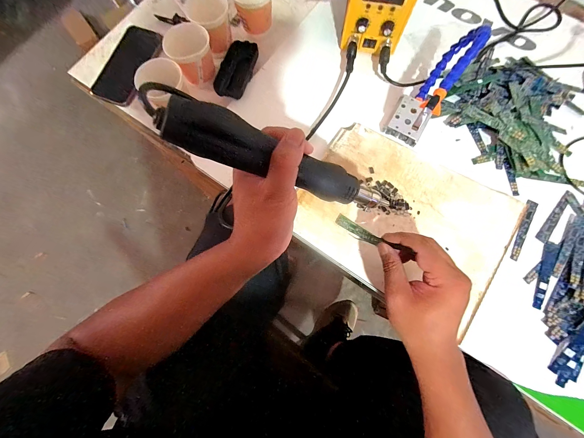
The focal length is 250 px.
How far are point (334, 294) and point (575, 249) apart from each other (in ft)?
2.502

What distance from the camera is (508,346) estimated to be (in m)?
0.338

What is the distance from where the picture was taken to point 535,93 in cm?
40.4

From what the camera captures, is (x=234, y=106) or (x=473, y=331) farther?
(x=234, y=106)

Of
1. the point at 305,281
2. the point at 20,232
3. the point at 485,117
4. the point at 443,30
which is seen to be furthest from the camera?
the point at 20,232

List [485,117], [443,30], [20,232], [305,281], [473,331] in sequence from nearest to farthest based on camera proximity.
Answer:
[473,331]
[485,117]
[443,30]
[305,281]
[20,232]

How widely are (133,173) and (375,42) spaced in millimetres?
1437

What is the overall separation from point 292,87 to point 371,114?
14.5 cm

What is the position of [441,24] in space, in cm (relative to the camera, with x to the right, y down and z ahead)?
(27.9, -36.2, 46.8)

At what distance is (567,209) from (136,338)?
616mm

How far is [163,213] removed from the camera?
1.114 m

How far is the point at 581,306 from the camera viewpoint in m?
0.338

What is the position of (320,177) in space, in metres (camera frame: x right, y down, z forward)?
(0.029, -0.043, 0.258)

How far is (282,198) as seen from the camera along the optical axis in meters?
0.219

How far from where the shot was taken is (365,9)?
379mm

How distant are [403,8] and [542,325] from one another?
49.1cm

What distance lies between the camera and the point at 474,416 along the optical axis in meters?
0.253

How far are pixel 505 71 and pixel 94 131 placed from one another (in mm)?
1630

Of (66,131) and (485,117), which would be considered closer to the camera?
(485,117)

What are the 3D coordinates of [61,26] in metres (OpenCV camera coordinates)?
(-1.109, -0.929, 1.211)

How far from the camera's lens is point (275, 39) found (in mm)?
471

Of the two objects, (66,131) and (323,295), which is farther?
(66,131)

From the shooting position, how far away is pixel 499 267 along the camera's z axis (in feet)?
1.172
